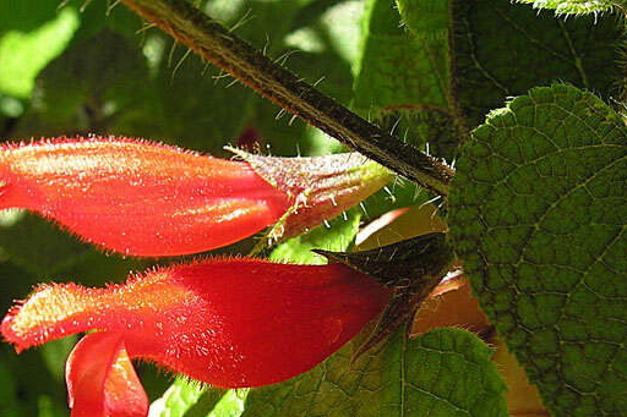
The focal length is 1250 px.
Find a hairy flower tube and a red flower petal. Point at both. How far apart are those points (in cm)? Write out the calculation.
Hairy flower tube: pixel (146, 193), depth: about 13.3 cm
Red flower petal: pixel (213, 318), depth: about 12.7 cm
Difference across the image: about 1.6 cm
Depth difference = 13.3 - 12.7 = 0.6 cm
Total distance = sqrt(difference across the image^2 + depth difference^2) = sqrt(1.6^2 + 0.6^2) = 1.7 cm
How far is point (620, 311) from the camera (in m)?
0.106
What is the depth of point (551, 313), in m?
0.107
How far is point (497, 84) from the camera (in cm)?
14.9
